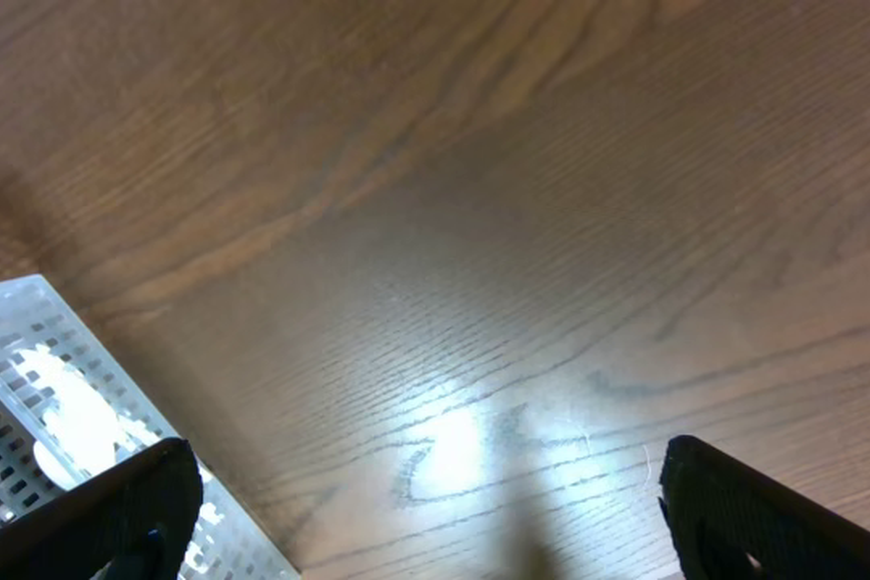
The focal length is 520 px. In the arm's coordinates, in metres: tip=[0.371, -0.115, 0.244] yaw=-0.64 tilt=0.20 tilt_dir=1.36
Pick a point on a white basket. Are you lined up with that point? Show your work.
White basket: pixel (26, 400)
Spot straight below the gripper: (455, 245)
Gap right in the image ≈ -0.252 m
Gap up in the image ≈ -0.085 m
Image right, in the arm's axes = (cos(yaw), sin(yaw)) = (cos(-0.64), sin(-0.64)) = (0.802, -0.597)
Image up, in the arm's axes = (-sin(yaw), cos(yaw)) = (0.597, 0.802)
Move = gap right * image right + gap up * image up = -0.252 * (0.802, -0.597) + (-0.085) * (0.597, 0.802) = (-0.253, 0.082) m
New position = tip + move = (0.371, -0.115) + (-0.253, 0.082) = (0.118, -0.033) m
Length of the move = sqrt((-0.253)^2 + 0.082^2) = 0.266 m
Lined up (within 0.02 m)? 0.266 >= 0.02, so no
